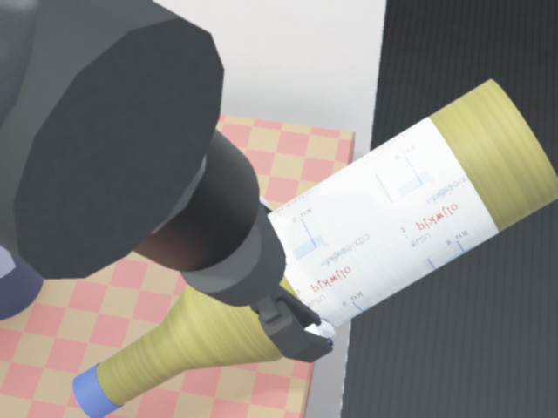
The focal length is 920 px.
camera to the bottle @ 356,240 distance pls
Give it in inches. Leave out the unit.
19.4
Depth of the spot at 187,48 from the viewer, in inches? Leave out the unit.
10.5
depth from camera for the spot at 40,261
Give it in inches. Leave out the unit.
10.3
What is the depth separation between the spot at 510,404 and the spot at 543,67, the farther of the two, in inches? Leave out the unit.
17.7
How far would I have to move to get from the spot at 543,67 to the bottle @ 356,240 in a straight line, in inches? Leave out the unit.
62.9
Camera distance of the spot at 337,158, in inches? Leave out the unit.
27.5
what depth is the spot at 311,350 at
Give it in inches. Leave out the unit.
17.4
